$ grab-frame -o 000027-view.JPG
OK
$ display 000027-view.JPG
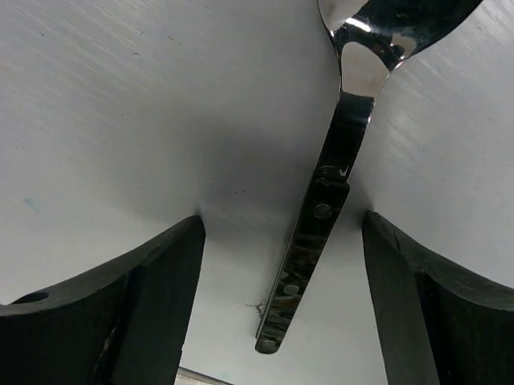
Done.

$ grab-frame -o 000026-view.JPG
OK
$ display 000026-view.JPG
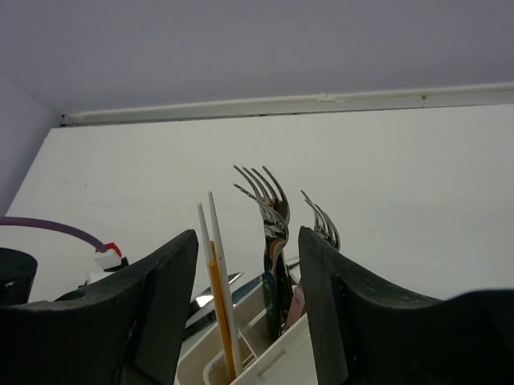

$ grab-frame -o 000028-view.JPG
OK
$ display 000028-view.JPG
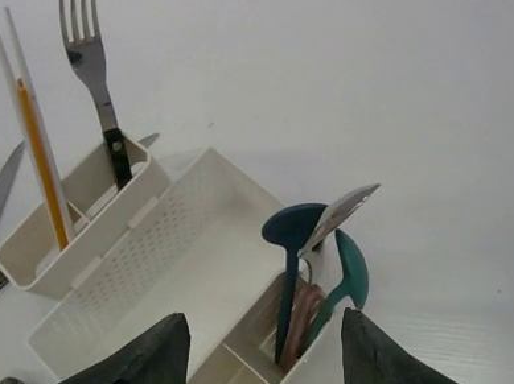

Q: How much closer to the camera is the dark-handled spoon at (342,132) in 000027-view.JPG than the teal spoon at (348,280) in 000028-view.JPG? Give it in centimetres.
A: 14.6 cm.
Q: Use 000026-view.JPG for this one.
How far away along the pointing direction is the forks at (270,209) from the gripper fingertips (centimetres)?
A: 5.0 cm.
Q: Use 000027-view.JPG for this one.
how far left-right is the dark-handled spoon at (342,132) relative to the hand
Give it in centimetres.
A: Right: 1.9 cm.
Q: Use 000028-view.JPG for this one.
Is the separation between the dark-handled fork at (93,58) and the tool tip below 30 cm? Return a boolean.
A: True
